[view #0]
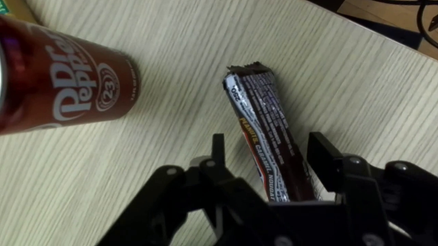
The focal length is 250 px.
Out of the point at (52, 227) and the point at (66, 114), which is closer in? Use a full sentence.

Comparing how far the point at (52, 227) and the point at (66, 114) are from the camera, the nearer is the point at (66, 114).

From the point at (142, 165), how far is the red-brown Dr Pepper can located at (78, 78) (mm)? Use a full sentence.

The vector from the point at (142, 165) to the red-brown Dr Pepper can located at (78, 78) has a length of 93 mm.

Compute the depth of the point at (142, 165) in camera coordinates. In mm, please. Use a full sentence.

The distance from the camera to the point at (142, 165) is 205 mm.

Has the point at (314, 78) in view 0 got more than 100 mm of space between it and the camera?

Yep.

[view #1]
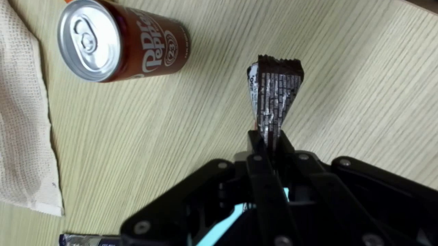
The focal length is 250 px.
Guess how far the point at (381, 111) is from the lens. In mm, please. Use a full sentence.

The distance between the lens and the point at (381, 111) is 214 mm.

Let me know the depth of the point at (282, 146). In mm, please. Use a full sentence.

The camera is separated from the point at (282, 146) by 144 mm.

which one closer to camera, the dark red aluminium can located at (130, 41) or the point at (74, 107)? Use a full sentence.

Of the two, the dark red aluminium can located at (130, 41) and the point at (74, 107), the one nearest the camera is the dark red aluminium can located at (130, 41).

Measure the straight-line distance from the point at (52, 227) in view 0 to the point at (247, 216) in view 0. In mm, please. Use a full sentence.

The point at (52, 227) in view 0 and the point at (247, 216) in view 0 are 228 mm apart.

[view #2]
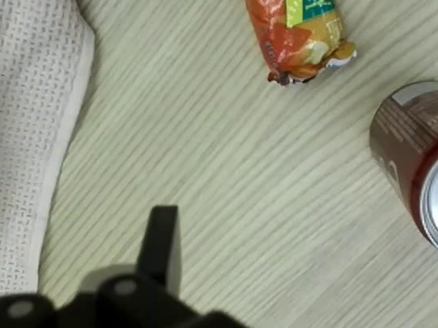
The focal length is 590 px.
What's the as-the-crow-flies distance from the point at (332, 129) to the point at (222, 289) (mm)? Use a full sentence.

A straight line from the point at (332, 129) to the point at (222, 289) would be 116 mm long.

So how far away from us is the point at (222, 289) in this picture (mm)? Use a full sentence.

Relative to the camera, the point at (222, 289) sits at a depth of 353 mm.

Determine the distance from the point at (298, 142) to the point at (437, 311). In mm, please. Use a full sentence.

The Euclidean distance from the point at (298, 142) to the point at (437, 311) measures 133 mm.

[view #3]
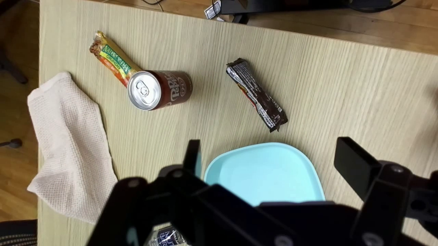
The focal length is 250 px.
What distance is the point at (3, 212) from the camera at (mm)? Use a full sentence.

Looking through the camera, the point at (3, 212) is about 1852 mm away.

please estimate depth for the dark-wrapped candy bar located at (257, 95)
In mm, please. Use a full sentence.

From the viewpoint of this photo, the dark-wrapped candy bar located at (257, 95) is 369 mm away.

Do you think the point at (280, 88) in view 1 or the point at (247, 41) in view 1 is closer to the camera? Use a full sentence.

Weighing the point at (280, 88) in view 1 against the point at (247, 41) in view 1 for camera distance, the nearer is the point at (280, 88) in view 1.

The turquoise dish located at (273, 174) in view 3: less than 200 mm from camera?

Nope.

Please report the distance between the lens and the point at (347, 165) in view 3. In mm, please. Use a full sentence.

By my estimate, the point at (347, 165) in view 3 is 144 mm from the camera.

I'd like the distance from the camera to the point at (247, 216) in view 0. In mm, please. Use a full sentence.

Relative to the camera, the point at (247, 216) in view 0 sits at a depth of 80 mm.

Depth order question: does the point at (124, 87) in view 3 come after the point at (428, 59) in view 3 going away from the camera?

Yep.

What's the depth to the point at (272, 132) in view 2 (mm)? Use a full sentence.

The camera is separated from the point at (272, 132) in view 2 by 323 mm.

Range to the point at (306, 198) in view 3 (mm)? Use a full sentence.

The image puts the point at (306, 198) in view 3 at a depth of 405 mm.

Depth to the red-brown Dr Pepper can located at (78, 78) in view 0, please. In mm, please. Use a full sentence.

The camera is separated from the red-brown Dr Pepper can located at (78, 78) in view 0 by 133 mm.

